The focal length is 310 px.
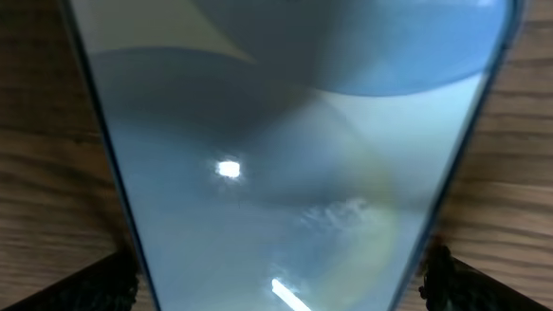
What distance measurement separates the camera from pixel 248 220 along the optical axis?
8.3 centimetres

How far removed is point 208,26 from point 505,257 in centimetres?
10.6

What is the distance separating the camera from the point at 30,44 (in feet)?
0.20

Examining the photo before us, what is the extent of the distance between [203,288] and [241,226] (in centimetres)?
3.2

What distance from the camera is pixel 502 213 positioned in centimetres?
8.3

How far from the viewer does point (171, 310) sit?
10.8 centimetres

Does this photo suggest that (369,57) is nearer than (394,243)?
Yes

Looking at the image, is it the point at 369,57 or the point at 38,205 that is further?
the point at 38,205

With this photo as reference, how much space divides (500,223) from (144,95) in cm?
9.9

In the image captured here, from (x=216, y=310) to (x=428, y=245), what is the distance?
7.3 cm

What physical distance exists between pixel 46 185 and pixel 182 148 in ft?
0.13

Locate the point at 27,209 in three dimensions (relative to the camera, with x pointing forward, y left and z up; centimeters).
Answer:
(8.7, 6.9, -1.5)

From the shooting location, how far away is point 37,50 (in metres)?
0.06

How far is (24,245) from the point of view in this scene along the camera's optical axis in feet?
0.31

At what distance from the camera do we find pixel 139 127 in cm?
7.0

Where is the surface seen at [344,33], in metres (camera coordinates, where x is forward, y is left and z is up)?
(0.057, -0.013, 0.023)

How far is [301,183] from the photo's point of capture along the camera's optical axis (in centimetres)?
7.6

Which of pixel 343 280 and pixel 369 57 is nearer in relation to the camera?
pixel 369 57

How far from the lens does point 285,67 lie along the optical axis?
0.06m

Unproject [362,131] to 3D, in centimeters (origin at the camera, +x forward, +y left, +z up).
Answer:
(6.8, -1.9, 0.5)

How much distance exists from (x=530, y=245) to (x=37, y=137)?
137 millimetres
